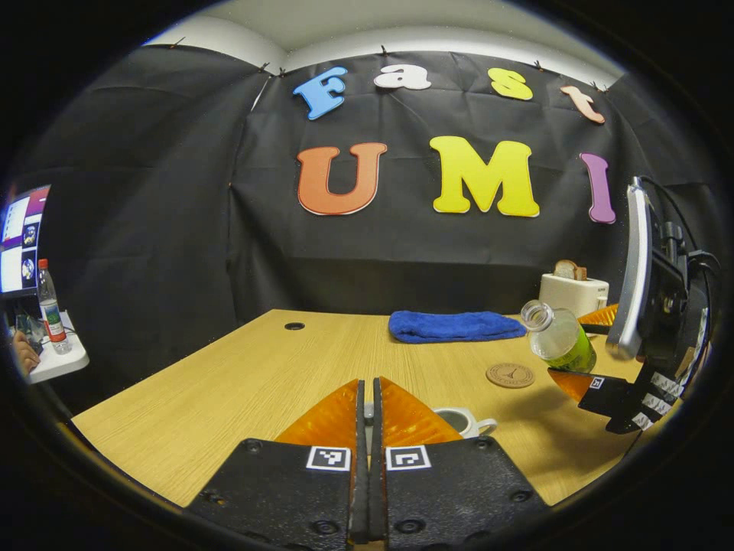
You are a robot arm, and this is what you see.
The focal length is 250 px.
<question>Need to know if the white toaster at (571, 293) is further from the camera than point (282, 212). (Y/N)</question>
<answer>N</answer>
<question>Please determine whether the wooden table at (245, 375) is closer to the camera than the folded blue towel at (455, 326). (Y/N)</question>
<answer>Y</answer>
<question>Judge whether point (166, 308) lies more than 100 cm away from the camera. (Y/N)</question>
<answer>N</answer>
